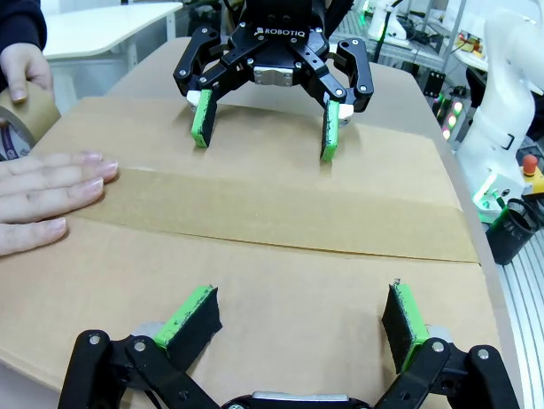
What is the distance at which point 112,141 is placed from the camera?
0.750 feet

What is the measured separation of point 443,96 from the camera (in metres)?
1.73

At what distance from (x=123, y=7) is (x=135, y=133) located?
1.22 meters

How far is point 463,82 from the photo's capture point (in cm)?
189.9

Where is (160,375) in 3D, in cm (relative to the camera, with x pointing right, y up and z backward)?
(-3.3, -5.0, -8.1)

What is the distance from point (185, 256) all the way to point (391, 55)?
4.934 feet

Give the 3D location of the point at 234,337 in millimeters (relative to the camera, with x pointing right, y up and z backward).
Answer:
(-17, -60, -137)

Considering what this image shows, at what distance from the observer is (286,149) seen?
0.769 ft

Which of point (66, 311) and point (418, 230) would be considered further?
point (418, 230)

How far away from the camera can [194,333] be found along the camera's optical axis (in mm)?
118

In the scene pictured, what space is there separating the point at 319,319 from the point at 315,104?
0.42 metres

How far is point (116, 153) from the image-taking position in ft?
0.72

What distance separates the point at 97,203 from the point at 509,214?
0.59 metres

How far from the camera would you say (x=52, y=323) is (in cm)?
12.8

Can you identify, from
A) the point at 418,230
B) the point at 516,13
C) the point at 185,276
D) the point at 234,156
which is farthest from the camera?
the point at 516,13

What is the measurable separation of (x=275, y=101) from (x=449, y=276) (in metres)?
0.41

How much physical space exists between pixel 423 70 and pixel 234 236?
160.6 centimetres

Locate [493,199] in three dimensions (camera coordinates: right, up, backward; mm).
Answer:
(450, 12, -548)

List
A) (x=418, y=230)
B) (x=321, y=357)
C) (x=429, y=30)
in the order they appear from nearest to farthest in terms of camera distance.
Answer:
(x=321, y=357) → (x=418, y=230) → (x=429, y=30)

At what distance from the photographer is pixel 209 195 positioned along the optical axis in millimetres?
196

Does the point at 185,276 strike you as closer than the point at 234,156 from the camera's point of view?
Yes

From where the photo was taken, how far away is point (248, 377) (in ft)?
0.41

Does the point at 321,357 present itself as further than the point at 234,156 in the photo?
No
